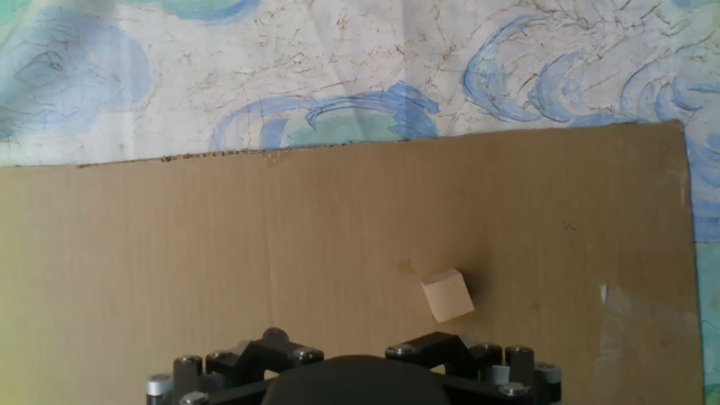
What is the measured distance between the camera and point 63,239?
0.415 m

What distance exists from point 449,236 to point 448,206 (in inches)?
0.99

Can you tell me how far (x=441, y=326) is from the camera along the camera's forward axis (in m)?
0.420

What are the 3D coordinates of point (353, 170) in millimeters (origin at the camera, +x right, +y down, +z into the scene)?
(-8, -23, 420)

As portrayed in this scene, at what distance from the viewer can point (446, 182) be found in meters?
0.420

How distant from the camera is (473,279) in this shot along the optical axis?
419 mm

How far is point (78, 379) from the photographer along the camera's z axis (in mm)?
415

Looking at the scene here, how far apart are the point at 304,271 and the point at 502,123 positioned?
206 millimetres

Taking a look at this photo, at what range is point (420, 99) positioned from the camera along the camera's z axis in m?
0.425

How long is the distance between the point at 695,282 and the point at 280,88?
0.384m

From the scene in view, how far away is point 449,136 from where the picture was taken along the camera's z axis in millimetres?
423

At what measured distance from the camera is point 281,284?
417mm

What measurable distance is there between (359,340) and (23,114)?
0.332m

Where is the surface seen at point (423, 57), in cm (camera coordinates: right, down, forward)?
(5.0, -11.7, 42.5)

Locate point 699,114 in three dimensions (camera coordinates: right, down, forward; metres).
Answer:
(0.282, -0.071, 0.429)

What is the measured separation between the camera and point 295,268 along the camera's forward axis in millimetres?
418

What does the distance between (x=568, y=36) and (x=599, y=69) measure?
0.123ft

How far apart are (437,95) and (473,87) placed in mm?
31
